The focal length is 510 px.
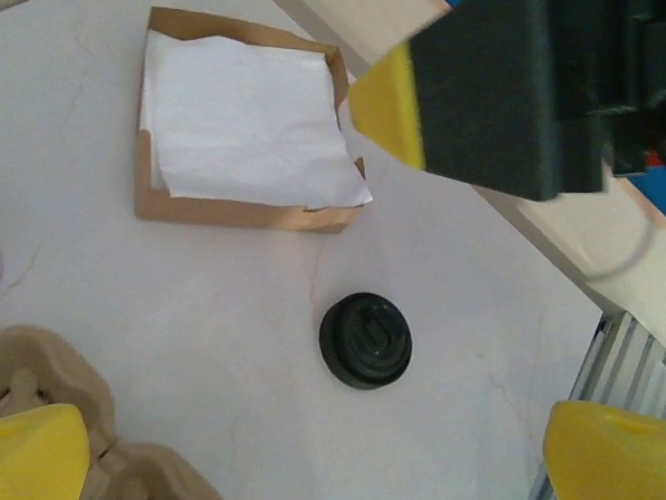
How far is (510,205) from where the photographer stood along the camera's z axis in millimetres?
671

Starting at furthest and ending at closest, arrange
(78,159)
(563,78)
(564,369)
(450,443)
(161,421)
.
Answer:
(564,369) > (450,443) > (78,159) > (161,421) > (563,78)

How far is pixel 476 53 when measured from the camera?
12.7 centimetres

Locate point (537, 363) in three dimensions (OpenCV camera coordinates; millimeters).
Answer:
(226, 125, 575)

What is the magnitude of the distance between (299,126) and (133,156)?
170mm

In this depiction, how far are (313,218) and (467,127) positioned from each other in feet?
1.156

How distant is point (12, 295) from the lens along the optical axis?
0.385 meters

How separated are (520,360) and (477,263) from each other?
0.379 ft

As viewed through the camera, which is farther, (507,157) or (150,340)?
(150,340)

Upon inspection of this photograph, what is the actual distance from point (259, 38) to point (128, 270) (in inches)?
11.19

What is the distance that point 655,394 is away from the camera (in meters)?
0.633

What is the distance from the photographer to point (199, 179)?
0.458 meters

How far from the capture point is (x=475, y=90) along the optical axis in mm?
131

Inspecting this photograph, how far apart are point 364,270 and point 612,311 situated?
369 millimetres

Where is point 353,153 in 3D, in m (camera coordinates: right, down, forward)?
(0.023, -0.111, 0.585)

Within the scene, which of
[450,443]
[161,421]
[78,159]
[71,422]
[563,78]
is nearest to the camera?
[71,422]

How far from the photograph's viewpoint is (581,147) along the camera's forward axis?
0.130m

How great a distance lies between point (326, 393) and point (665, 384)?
1.500 ft

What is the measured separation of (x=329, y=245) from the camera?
523mm

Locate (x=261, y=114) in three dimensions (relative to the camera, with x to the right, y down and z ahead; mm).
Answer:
(-73, -139, 517)

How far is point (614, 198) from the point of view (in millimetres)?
588

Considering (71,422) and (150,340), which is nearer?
(71,422)

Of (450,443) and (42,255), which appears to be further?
(450,443)
